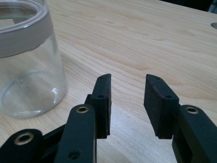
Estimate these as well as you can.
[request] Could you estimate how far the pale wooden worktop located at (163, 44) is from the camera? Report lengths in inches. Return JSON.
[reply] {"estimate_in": 10.5}
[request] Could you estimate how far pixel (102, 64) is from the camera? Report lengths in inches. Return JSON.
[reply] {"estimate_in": 8.7}
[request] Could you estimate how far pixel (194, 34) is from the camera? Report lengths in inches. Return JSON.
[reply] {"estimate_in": 11.7}
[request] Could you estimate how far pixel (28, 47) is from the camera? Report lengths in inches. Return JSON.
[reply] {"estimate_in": 4.3}
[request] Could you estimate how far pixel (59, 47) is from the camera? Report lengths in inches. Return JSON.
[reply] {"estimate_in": 9.9}
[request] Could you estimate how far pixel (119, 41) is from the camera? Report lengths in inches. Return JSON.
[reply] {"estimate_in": 10.7}
